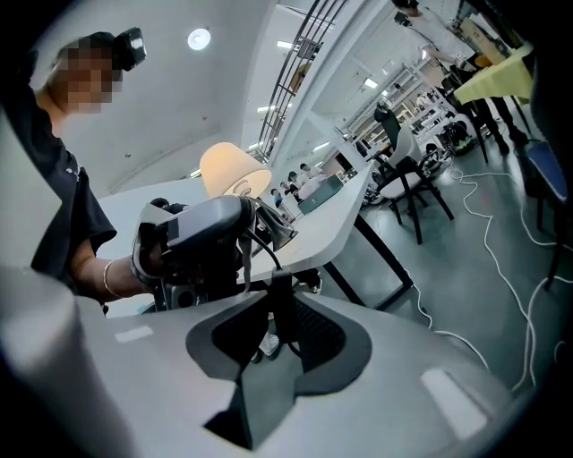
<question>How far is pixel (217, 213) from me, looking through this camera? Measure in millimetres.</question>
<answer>Somewhere near 92 millimetres.</answer>
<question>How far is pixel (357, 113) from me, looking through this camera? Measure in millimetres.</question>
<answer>Somewhere near 2103 millimetres.</answer>
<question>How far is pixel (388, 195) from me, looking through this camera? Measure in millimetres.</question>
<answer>Somewhere near 895 millimetres.</answer>
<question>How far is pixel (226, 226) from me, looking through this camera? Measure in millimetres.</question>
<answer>Somewhere near 93 millimetres.</answer>
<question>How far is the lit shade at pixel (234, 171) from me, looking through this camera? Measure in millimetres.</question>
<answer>Somewhere near 310 millimetres.</answer>
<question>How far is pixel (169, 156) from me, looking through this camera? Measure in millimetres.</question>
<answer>Somewhere near 3994 millimetres.</answer>
